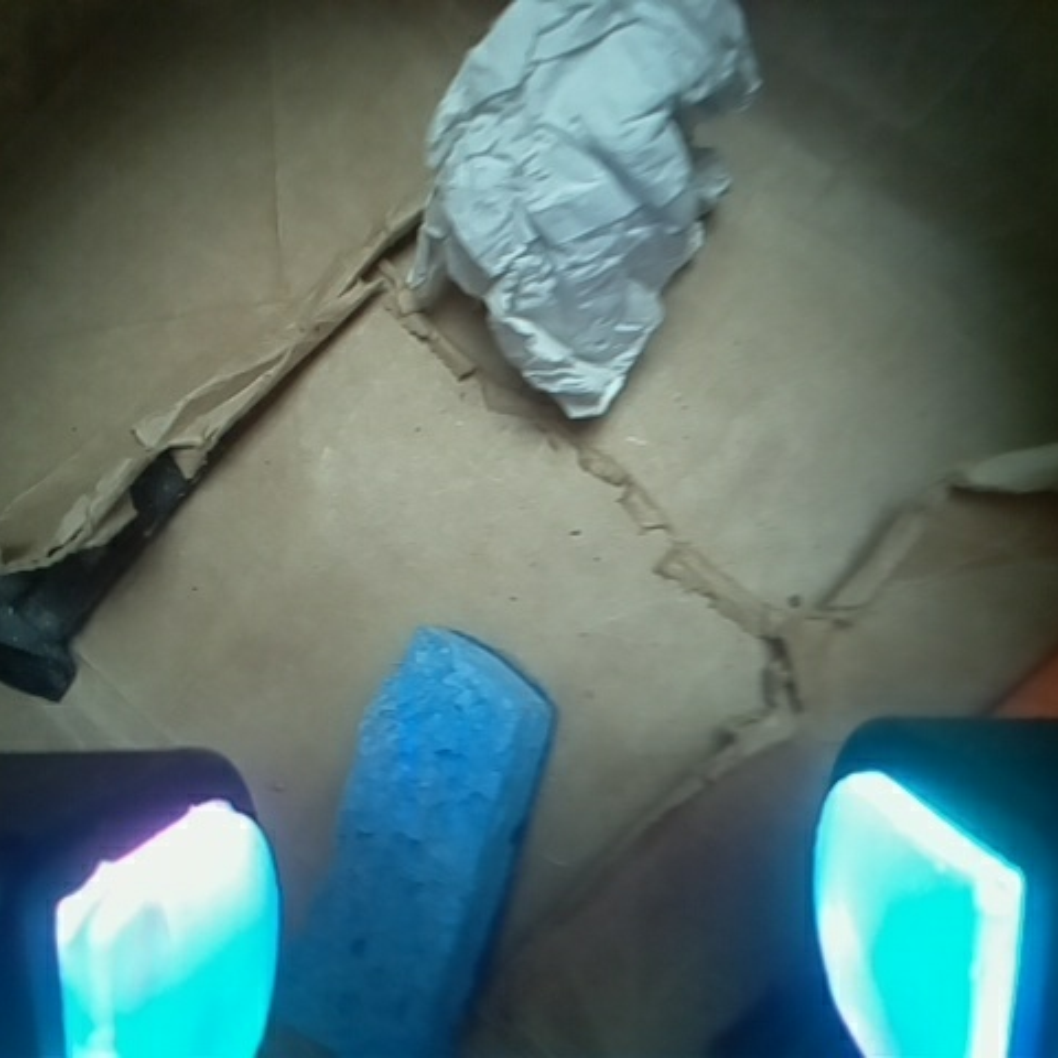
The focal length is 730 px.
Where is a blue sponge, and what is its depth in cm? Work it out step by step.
Pixel: (380, 970)
Opposite edges: (338, 825), (507, 881)
Size in pixels = √((507 - 338)² + (881 - 825)²) = 178 px
Actual size ≈ 2.8 cm
Distance from the camera = focal length × actual size / size in pixels = 730 × 2.8 / 178 = 11.5 cm
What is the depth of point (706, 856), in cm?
11.9
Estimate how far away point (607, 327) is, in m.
0.114
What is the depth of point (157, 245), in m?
0.141
